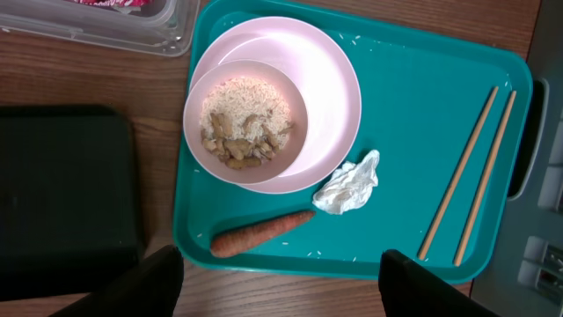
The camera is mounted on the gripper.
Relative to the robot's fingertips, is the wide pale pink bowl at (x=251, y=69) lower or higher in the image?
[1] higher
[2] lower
1
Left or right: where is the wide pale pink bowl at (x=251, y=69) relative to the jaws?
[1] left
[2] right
1
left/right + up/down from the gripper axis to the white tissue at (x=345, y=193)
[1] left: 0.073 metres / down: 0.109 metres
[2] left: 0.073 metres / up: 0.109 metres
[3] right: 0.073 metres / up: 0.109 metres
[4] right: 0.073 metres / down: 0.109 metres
4
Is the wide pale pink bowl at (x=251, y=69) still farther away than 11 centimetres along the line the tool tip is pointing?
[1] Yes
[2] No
1
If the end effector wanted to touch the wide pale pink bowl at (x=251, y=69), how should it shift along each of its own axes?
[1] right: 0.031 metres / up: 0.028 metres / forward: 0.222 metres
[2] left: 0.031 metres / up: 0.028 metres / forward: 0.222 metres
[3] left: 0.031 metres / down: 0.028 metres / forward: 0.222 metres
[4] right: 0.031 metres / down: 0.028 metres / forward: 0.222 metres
2
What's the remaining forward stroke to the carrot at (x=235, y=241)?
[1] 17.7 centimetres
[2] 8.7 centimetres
1
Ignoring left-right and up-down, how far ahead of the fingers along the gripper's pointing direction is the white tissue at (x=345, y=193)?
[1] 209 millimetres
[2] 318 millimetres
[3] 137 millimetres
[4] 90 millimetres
1
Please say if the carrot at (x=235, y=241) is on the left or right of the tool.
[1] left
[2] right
1
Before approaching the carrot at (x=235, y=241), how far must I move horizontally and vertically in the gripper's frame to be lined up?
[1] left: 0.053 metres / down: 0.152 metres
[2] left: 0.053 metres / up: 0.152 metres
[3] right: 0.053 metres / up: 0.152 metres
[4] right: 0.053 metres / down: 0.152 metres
1
